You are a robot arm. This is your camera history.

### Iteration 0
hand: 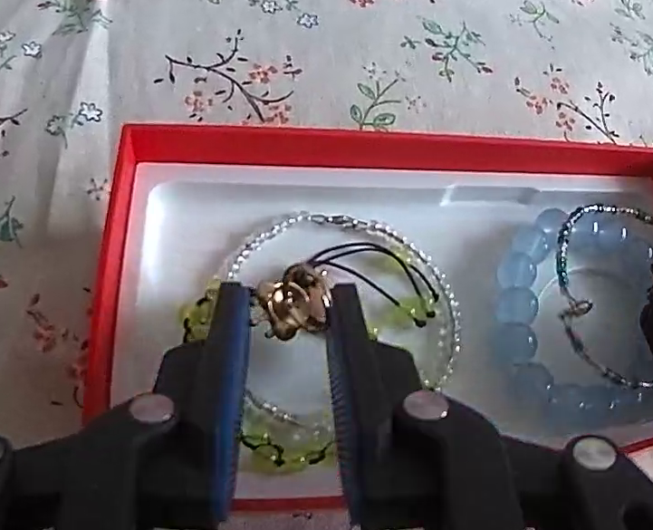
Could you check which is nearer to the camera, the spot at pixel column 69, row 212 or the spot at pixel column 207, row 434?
spot at pixel column 207, row 434

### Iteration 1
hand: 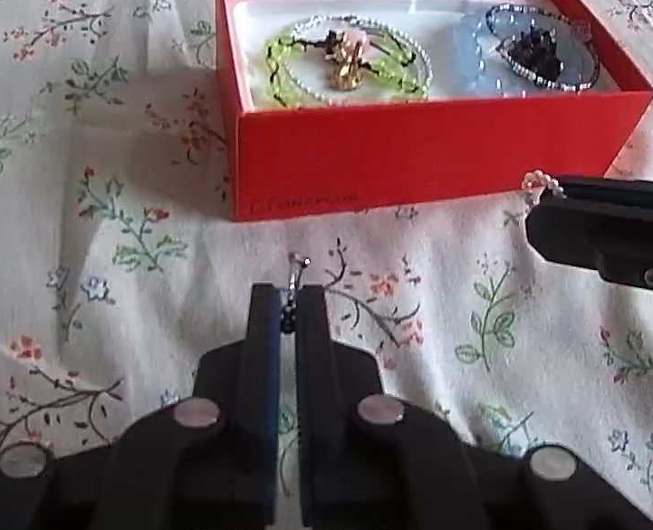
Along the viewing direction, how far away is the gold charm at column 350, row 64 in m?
0.212
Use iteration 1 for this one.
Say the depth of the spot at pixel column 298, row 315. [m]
0.113

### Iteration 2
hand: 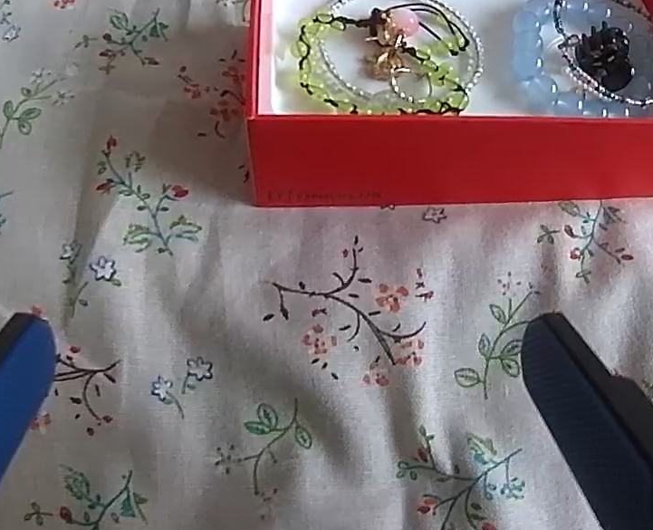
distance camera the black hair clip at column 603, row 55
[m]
0.187
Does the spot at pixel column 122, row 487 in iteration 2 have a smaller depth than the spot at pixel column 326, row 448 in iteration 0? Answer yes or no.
no
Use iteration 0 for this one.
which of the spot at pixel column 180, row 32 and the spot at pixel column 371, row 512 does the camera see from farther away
spot at pixel column 180, row 32
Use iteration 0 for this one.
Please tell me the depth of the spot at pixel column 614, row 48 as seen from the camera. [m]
0.256
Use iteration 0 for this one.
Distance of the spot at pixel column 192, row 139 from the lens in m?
0.139
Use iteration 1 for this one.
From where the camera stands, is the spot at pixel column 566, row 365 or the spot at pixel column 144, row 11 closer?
spot at pixel column 566, row 365
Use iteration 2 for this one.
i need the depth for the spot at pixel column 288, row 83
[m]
0.180
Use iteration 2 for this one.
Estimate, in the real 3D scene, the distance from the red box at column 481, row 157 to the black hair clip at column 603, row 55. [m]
0.073
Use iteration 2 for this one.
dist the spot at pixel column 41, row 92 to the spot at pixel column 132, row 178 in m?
0.066
